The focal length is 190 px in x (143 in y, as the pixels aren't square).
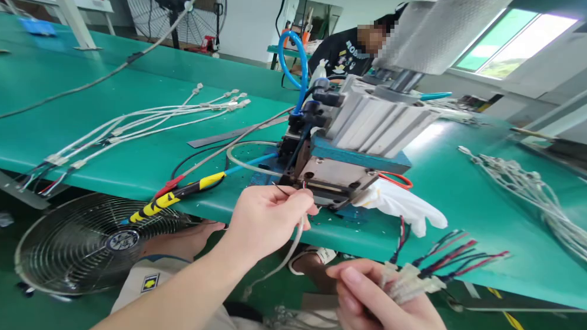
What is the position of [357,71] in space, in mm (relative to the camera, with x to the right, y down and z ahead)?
(414, -819, 1263)

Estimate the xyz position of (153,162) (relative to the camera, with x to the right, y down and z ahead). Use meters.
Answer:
(-0.222, -0.006, 0.272)

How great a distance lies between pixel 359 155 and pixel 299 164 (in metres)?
0.062

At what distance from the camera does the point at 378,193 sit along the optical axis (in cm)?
22.6

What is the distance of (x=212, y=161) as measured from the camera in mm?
313

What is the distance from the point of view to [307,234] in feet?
0.801

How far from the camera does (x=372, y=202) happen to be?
0.231 meters

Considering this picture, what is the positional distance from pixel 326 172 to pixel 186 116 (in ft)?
1.299

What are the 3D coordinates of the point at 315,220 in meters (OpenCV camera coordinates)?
(0.029, 0.102, 0.265)

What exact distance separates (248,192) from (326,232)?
137 millimetres

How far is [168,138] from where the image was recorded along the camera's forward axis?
331 millimetres

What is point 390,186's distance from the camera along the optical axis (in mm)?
235

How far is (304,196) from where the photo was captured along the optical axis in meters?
0.185

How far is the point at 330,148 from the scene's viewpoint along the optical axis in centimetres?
15.2

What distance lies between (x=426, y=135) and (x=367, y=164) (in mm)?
889

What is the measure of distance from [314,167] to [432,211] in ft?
0.536

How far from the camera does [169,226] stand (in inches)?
25.23
